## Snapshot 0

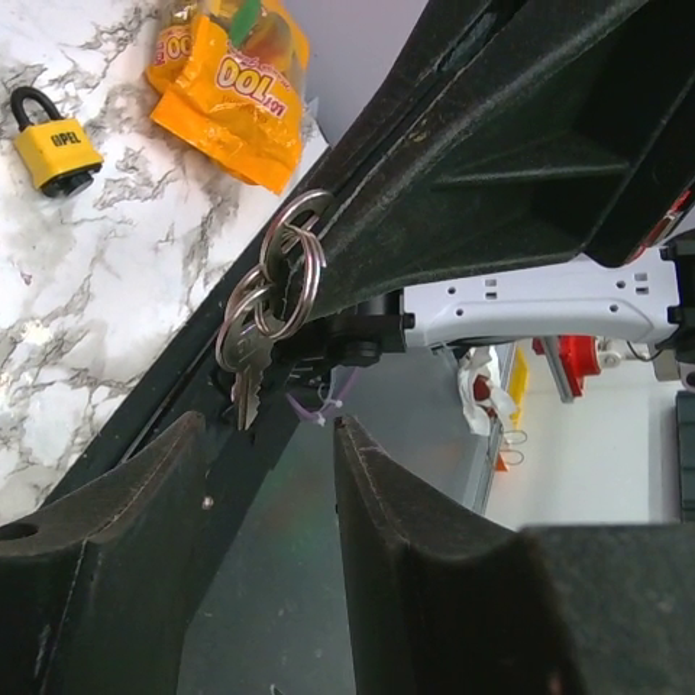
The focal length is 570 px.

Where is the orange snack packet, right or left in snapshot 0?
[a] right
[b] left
b
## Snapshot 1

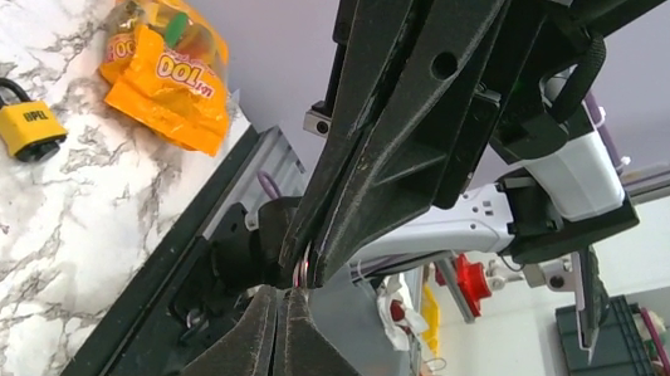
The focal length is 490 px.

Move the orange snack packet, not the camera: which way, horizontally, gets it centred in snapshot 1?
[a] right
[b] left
a
